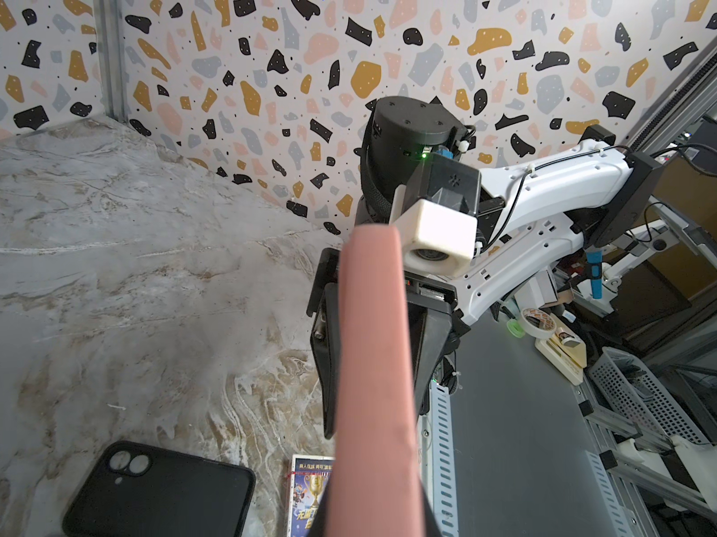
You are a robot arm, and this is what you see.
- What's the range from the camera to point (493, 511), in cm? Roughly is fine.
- About 42 cm.
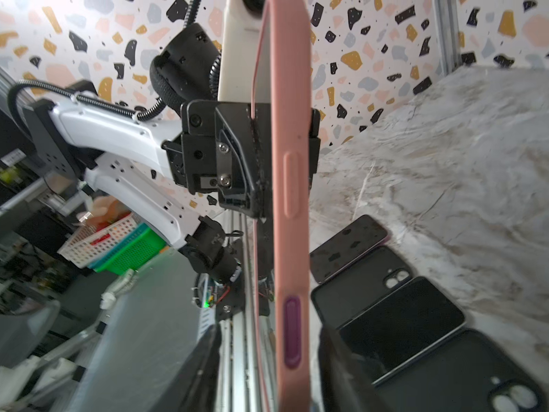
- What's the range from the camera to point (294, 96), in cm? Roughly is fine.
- About 6 cm.
